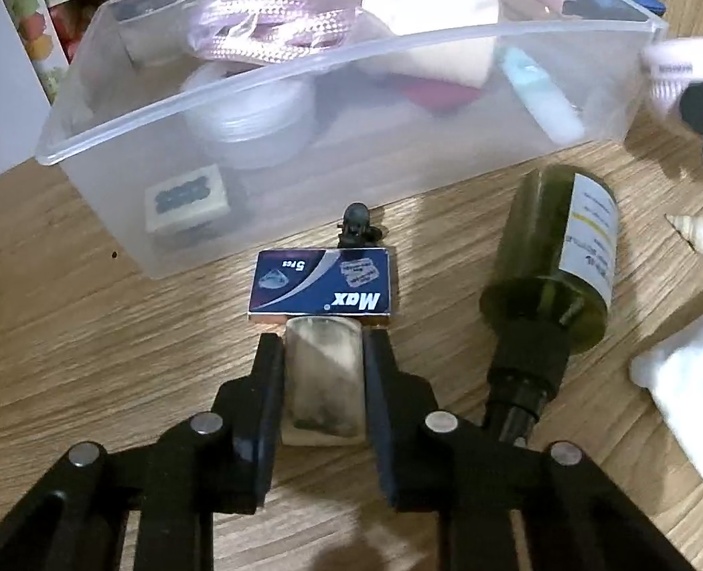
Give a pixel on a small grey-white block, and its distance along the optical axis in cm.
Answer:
(325, 381), 11.9 cm

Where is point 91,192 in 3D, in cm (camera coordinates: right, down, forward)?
(-7.7, -2.6, 10.3)

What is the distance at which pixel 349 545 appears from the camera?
10.2cm

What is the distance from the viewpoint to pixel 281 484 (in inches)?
4.43

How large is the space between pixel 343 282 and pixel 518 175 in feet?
0.328

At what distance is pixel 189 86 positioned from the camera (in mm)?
169

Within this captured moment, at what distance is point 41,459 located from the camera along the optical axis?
4.38 inches

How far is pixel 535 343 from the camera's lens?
0.328 feet

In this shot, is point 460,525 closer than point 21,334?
Yes

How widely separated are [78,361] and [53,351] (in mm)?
15

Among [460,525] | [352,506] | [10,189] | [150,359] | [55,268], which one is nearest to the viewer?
[460,525]

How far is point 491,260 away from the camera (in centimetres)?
15.1

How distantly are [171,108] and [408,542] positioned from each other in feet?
0.445

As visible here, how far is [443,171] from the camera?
16.2 cm

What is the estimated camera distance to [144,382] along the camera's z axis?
130 mm

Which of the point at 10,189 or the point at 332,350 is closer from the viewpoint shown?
the point at 332,350

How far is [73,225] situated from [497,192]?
202 millimetres

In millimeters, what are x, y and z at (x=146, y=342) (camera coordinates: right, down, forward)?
(-75, 22, 138)

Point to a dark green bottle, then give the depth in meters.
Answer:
[561, 264], 0.101 meters
